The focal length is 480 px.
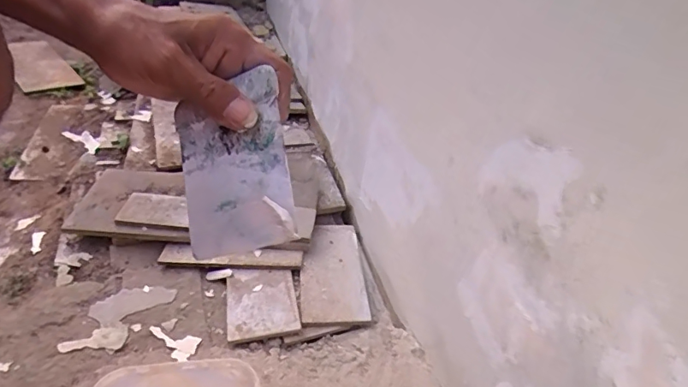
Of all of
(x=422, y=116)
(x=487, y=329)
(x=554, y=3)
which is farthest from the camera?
(x=422, y=116)

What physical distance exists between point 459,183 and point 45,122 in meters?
0.915

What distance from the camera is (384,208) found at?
65.6 cm

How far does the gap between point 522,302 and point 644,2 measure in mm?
224

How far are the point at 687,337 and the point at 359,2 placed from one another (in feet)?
2.022

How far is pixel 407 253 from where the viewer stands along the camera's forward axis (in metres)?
0.584

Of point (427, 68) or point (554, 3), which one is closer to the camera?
point (554, 3)

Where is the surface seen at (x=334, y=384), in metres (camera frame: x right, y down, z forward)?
(-0.011, 0.206, 0.518)

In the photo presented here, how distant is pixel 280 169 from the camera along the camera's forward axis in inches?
10.96

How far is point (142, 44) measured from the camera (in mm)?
281

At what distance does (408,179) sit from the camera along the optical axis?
22.48 inches

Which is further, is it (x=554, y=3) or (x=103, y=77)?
(x=103, y=77)

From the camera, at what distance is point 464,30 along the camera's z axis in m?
0.521

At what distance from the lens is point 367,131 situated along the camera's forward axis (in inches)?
28.53

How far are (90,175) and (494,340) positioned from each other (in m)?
0.728

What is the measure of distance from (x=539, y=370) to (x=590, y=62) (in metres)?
0.244

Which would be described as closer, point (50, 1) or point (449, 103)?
point (50, 1)

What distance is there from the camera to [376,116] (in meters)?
0.687

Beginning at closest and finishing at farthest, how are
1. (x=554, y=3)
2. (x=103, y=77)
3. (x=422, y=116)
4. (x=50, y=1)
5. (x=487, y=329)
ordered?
(x=50, y=1)
(x=554, y=3)
(x=487, y=329)
(x=422, y=116)
(x=103, y=77)

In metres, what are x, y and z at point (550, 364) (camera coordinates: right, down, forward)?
(0.151, 0.124, 0.348)

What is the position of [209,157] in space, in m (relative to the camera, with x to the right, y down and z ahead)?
(-0.086, -0.023, 0.304)

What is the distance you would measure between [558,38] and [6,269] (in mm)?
730

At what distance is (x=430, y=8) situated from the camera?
0.564 metres
